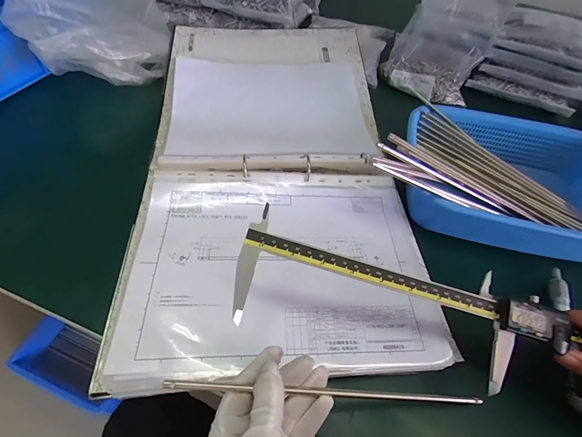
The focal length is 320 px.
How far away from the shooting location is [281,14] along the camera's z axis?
0.607m

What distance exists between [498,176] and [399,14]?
46.8cm

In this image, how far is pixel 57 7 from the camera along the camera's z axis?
1.533 ft

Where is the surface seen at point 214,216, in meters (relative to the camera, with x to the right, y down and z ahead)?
(-0.090, -0.002, 0.370)

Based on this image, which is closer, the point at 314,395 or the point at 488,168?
the point at 314,395

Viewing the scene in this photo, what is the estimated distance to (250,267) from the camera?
0.249 metres

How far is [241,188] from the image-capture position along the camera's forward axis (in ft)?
1.270

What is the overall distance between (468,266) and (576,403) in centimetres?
16.3

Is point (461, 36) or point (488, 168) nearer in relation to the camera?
point (488, 168)

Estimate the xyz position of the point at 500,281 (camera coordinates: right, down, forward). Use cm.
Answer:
(26.7, 8.1, 40.1)

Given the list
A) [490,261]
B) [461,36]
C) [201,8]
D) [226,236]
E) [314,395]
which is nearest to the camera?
[314,395]

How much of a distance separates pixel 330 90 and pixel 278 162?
0.615 feet

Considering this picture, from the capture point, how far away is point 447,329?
33.2 centimetres

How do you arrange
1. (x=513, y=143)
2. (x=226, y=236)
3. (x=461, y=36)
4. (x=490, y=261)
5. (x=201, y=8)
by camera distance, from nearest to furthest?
(x=226, y=236) < (x=490, y=261) < (x=513, y=143) < (x=461, y=36) < (x=201, y=8)

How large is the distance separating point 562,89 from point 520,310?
511 mm

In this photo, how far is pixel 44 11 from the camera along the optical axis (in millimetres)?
454

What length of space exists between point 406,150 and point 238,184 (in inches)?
8.26

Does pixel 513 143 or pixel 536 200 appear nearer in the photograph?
pixel 536 200

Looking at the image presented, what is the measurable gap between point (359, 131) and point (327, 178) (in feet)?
0.462

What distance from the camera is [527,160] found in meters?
0.478

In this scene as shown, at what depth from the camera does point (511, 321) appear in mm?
254

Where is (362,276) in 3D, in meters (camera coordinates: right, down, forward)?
(0.059, 0.048, 0.258)

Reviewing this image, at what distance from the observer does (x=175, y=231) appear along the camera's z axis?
1.158 ft
